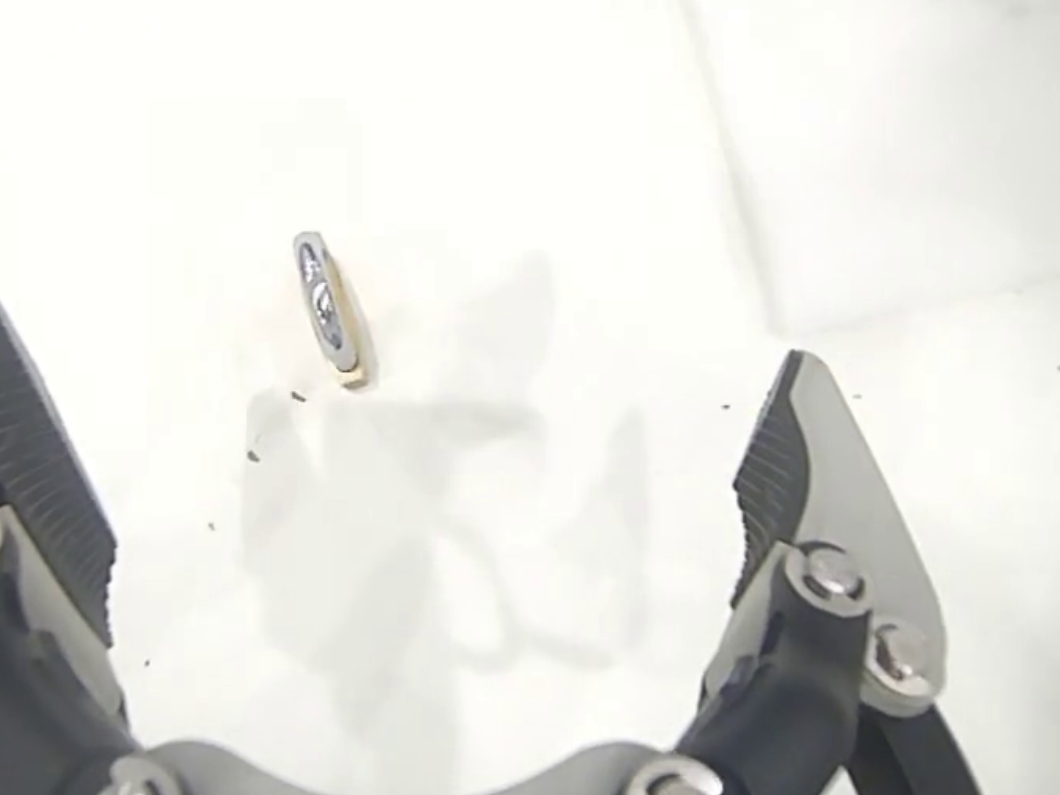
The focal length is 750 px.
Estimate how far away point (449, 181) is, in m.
0.258
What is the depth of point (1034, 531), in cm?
24.5
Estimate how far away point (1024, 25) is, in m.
0.260
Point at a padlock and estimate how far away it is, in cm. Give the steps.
Pixel: (327, 305)
Endpoints: (306, 231), (358, 387)
Span in the image = √((358 - 306)² + (387 - 231)²) = 164 px
Physical span ≈ 5.0 cm
Depth = focal length × physical span / span in the image = 750 × 5.0 / 164 = 22.9 cm
